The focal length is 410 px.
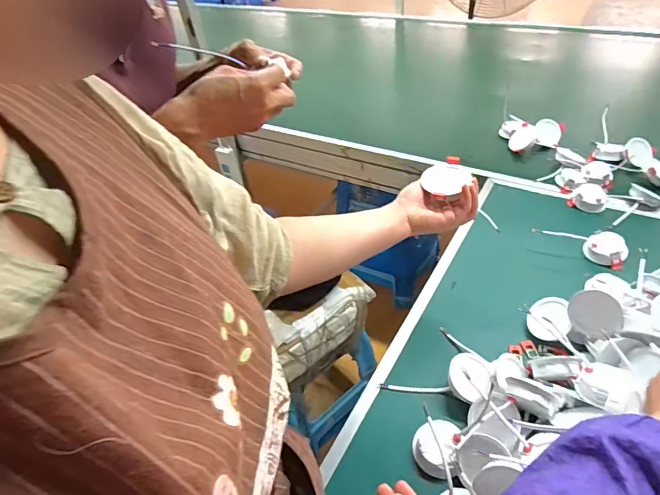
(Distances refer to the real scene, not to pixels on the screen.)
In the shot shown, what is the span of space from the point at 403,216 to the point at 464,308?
0.25 meters

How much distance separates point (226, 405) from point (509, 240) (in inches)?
28.86

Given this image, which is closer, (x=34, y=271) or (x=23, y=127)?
(x=34, y=271)

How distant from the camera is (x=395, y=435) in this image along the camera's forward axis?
579mm

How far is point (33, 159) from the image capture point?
23.1cm

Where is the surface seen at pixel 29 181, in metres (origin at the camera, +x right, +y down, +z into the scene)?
(-0.151, -0.033, 0.221)

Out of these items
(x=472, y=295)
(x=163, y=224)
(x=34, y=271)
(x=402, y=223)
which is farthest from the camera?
(x=472, y=295)

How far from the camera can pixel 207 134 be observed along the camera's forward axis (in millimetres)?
493

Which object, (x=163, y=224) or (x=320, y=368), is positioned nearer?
(x=163, y=224)

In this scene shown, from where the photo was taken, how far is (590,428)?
0.928 ft

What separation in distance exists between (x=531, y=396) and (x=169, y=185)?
1.564ft

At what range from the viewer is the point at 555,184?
3.213 feet

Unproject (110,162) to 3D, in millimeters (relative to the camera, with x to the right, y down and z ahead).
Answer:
(-143, -56, 282)

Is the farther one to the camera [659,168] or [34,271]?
[659,168]

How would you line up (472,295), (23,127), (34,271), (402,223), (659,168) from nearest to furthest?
(34,271) → (23,127) → (402,223) → (472,295) → (659,168)

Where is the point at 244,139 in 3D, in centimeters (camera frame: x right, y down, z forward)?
(-29.4, -37.6, 146.9)

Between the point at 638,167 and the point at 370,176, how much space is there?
694mm

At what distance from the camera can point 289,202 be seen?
5.500ft

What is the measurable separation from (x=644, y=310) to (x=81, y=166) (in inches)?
28.35

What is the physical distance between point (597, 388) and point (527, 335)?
169 mm

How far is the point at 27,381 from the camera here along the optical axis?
5.57 inches

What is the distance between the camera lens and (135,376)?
0.21 meters

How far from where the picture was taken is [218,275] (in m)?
0.30
